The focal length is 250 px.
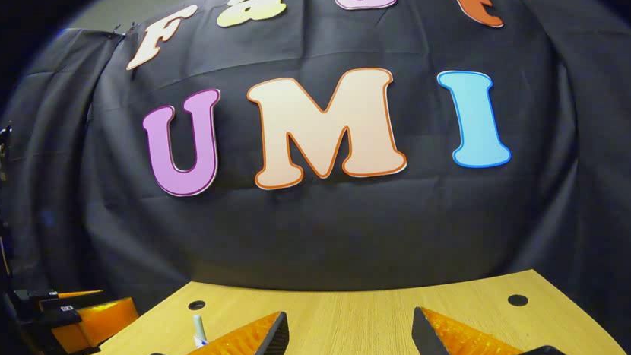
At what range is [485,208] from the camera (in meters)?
0.49

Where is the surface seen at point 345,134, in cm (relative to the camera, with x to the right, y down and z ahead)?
(6.5, -11.2, 54.0)

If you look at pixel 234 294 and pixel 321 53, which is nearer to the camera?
pixel 321 53

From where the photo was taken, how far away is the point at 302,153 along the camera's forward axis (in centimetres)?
56.1

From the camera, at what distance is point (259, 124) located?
1.928 feet

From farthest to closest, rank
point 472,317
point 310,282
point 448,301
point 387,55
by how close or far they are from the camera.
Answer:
point 310,282 > point 387,55 > point 448,301 > point 472,317

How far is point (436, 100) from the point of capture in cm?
50.0

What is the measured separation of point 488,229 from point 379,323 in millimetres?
385

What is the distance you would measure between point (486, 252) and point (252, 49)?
2.984 feet

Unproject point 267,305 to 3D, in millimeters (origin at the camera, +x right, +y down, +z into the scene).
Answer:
(-142, 383, 568)

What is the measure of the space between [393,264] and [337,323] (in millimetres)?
214

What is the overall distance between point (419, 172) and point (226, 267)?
59.8cm

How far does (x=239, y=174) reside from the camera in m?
0.60

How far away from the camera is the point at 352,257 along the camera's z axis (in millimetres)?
556

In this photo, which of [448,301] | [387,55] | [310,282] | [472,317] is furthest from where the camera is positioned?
[310,282]

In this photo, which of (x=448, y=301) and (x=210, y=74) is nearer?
(x=448, y=301)

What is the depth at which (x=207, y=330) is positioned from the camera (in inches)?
17.82

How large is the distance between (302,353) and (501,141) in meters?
0.71

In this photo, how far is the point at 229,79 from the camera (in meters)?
0.60

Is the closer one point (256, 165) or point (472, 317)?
point (472, 317)

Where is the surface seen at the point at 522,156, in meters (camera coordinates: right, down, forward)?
(0.527, -0.087, 0.463)

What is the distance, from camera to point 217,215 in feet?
2.03

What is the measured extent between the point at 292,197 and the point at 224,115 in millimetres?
311
